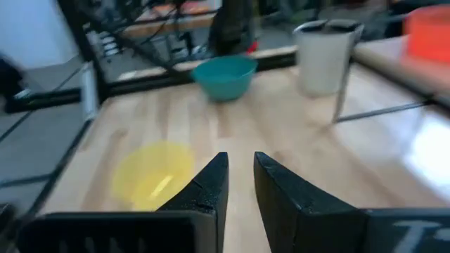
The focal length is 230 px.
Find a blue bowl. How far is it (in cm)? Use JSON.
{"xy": [232, 69], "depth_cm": 60.9}
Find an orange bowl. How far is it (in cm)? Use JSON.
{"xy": [427, 24], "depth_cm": 27.6}
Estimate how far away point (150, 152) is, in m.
0.384
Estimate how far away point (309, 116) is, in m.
0.472
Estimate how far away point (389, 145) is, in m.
0.376
